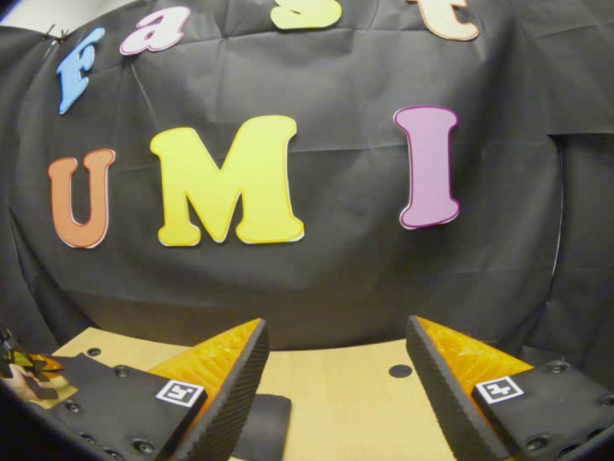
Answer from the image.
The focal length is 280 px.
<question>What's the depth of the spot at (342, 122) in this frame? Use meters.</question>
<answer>0.602 meters.</answer>
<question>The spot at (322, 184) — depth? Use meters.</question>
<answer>0.617 meters.</answer>
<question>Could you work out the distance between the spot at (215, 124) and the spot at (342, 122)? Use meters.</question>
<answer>0.307 meters.</answer>
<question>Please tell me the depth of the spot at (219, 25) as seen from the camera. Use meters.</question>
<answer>0.555 meters.</answer>
